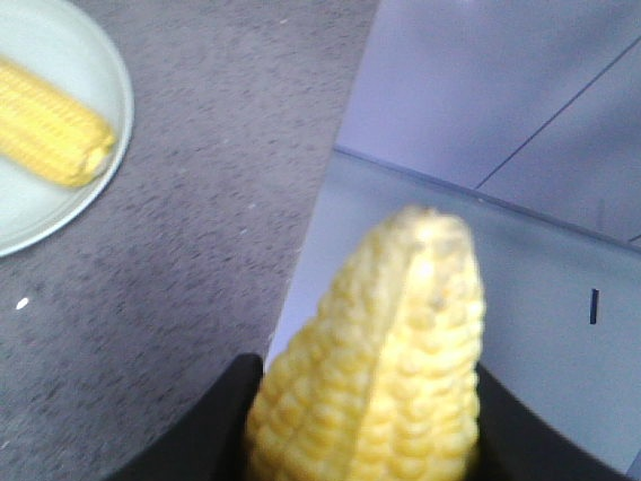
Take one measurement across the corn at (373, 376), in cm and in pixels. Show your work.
Physical span: about 3.4 cm
Edges: (269, 370), (475, 382)
Span in the image = sqrt((475 - 269)^2 + (382 - 370)^2) = 206 px
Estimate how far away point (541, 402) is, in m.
1.231
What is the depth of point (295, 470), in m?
0.074
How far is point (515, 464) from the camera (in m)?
0.077
